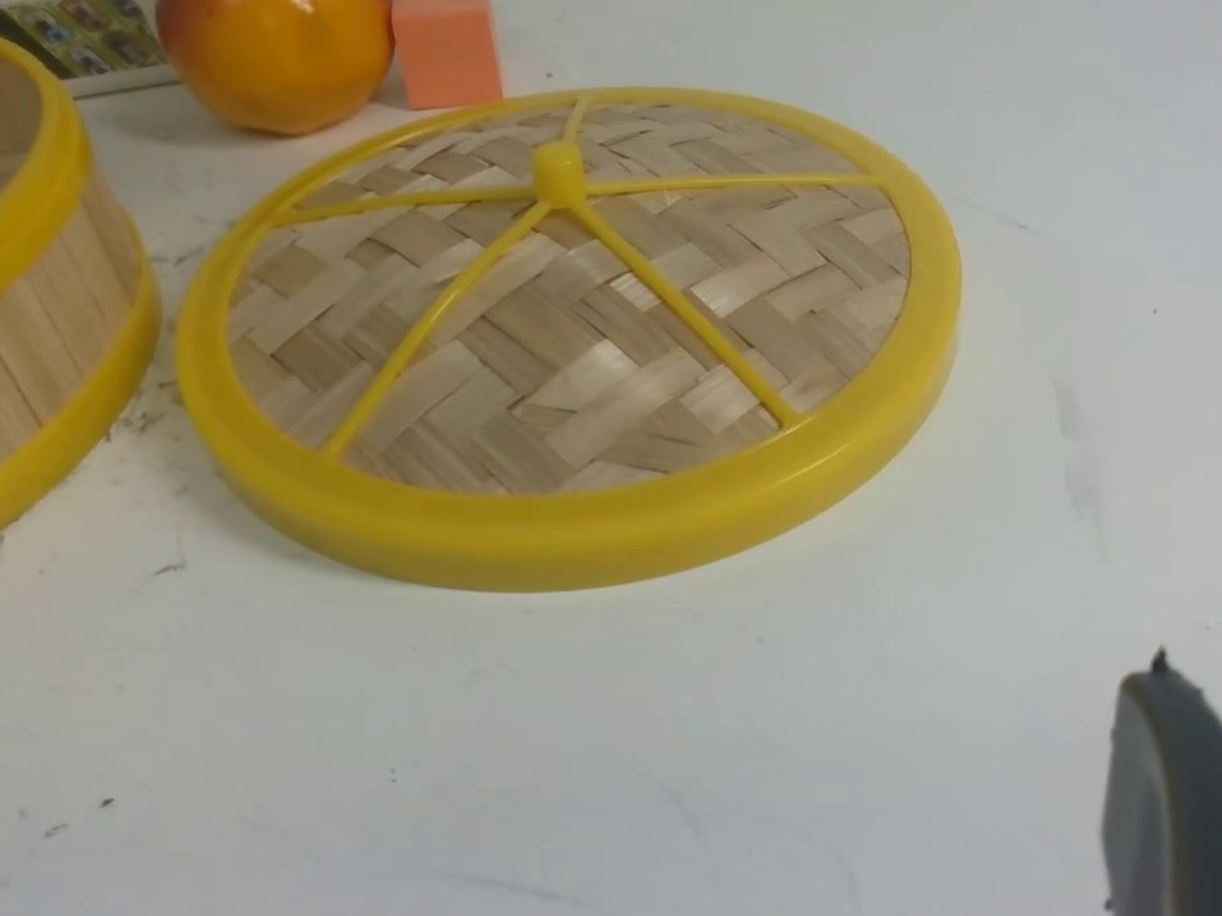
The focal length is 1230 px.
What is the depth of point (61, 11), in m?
0.47
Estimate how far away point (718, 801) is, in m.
0.25
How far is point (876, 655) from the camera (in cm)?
27.2
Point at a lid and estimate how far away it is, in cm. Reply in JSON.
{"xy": [563, 337], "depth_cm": 31.3}
